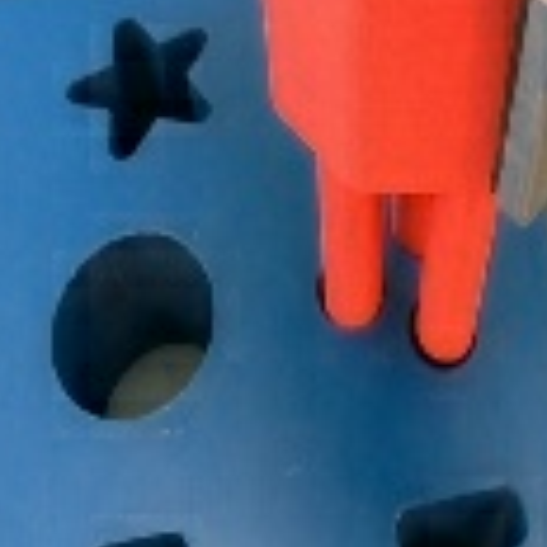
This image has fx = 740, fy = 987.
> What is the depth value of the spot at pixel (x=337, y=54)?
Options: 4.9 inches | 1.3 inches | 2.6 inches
4.9 inches
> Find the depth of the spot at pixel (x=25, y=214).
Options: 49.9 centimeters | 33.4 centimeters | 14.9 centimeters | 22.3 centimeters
22.3 centimeters
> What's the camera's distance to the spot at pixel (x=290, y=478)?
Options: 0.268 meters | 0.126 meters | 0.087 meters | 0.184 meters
0.184 meters
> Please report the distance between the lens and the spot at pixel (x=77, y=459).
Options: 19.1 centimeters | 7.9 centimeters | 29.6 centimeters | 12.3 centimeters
19.1 centimeters
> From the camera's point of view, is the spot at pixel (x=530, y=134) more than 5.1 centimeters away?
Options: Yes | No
Yes
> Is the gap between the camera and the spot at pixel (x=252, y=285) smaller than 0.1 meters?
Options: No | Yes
No
